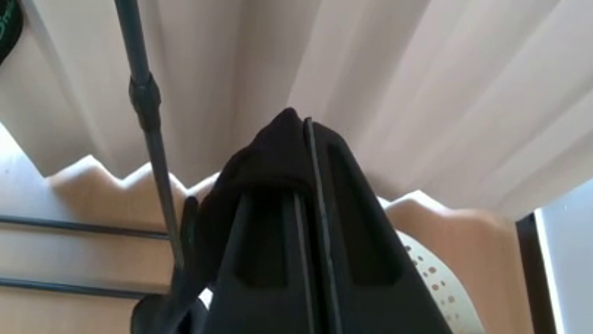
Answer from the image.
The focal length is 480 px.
Q: If I'm looking through this camera, how far away is point column 567, row 246?
A. 250 mm
B. 2614 mm
C. 547 mm
D. 1196 mm
A: D
Q: Looking at this photo, would you say point column 548, row 287 is nearer to the camera than point column 586, row 100?
A. No
B. Yes
A: A
Q: distance from camera to point column 469, row 66?
A. 898 mm
B. 420 mm
A: A
Q: Of the two, point column 18, row 94 and point column 464, row 226, which is closest to the camera?
A. point column 18, row 94
B. point column 464, row 226
A: A
